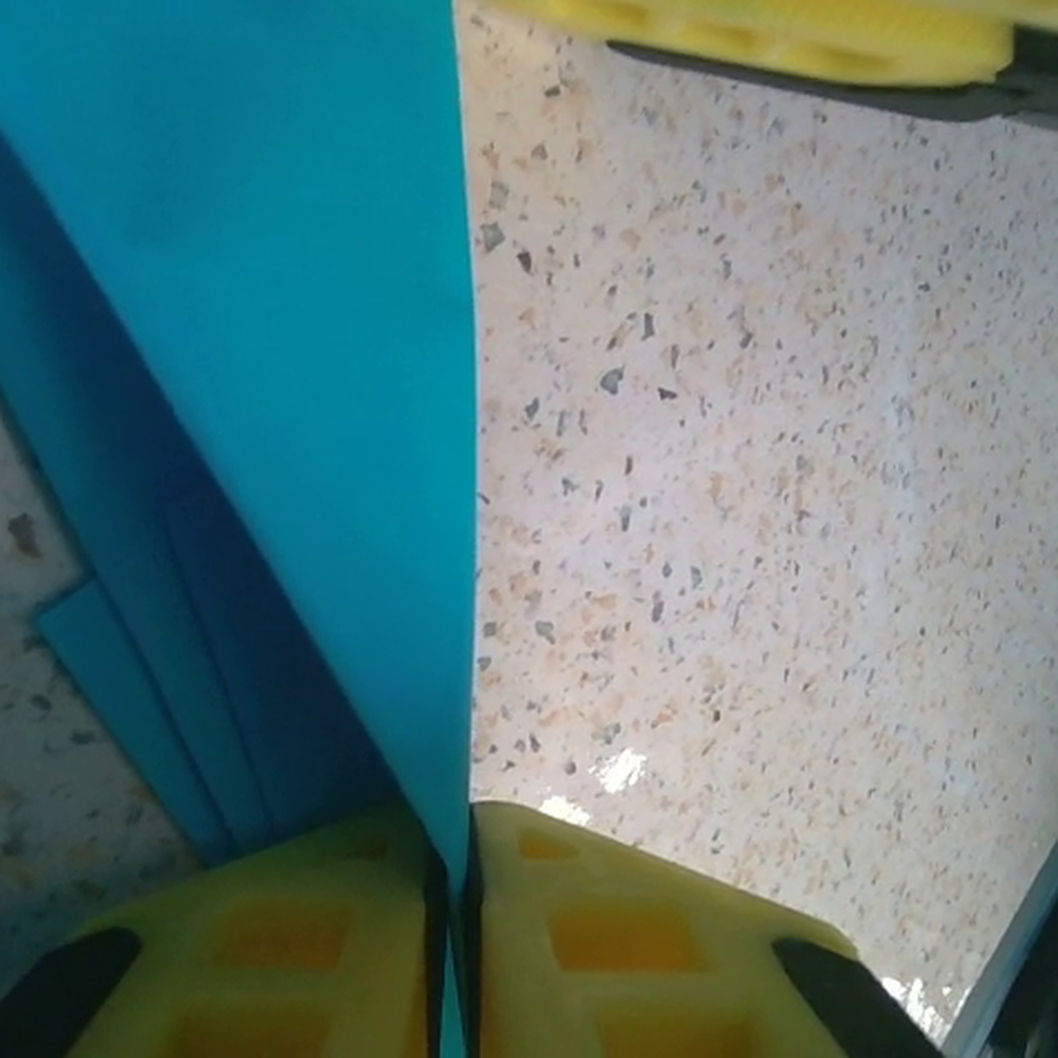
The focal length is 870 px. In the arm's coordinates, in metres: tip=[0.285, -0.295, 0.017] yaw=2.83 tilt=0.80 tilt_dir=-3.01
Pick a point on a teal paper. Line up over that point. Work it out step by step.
Teal paper: at (245, 156)
Going straight down, the gripper lands at: (413, 816)
Error right in the image: about -0.021 m
Error up in the image: about 0.067 m
Image right, in the arm's axes = (cos(yaw), sin(yaw)) = (cos(2.83), sin(2.83)) = (-0.952, 0.307)
Image up, in the arm's axes = (-sin(yaw), cos(yaw)) = (-0.307, -0.952)
Move = error right * image right + error up * image up = -0.021 * (-0.952, 0.307) + 0.067 * (-0.307, -0.952) = (-0.001, -0.070) m
New position = tip + move = (0.285, -0.295) + (-0.001, -0.070) = (0.284, -0.365) m
Distance to move = sqrt((-0.001)^2 + (-0.070)^2) = 0.070 m
Lined up before moving (within 0.02 m)? 0.070 >= 0.02, so no
